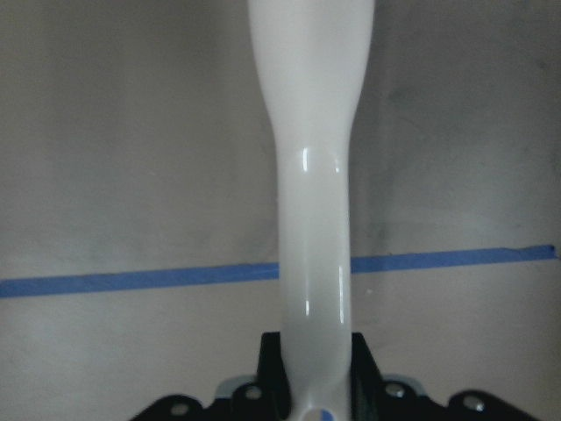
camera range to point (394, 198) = 23.8cm
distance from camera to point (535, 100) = 24.3cm
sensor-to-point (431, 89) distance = 22.9cm
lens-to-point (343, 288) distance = 12.9cm
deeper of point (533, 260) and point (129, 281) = point (533, 260)
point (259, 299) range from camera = 23.4cm
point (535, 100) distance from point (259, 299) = 20.4cm
